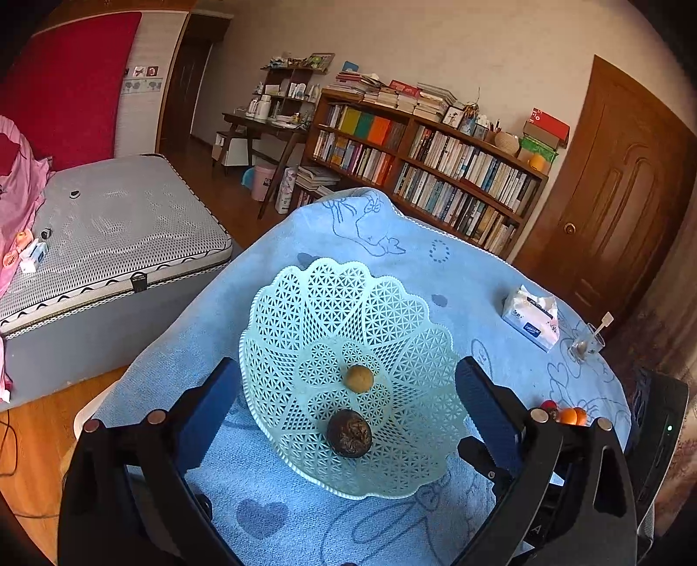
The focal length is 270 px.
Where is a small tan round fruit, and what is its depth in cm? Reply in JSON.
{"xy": [360, 378], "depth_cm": 22.7}
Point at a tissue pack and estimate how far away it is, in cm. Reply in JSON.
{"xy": [530, 317], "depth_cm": 40.3}
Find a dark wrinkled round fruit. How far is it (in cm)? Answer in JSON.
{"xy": [350, 433], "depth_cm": 17.9}
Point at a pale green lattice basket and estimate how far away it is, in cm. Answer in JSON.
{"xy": [331, 305], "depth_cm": 26.9}
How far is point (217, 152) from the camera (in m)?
2.652
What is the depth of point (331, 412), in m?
0.212
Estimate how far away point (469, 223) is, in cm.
133.4
